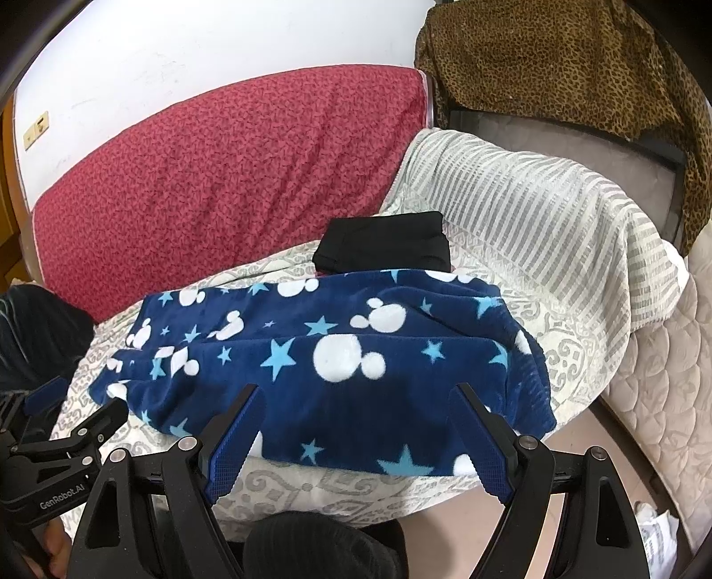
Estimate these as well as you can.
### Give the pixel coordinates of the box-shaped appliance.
I can't answer that: there isn't a box-shaped appliance in the photo.

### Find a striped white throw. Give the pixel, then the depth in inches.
<535, 199>, 16.2 in

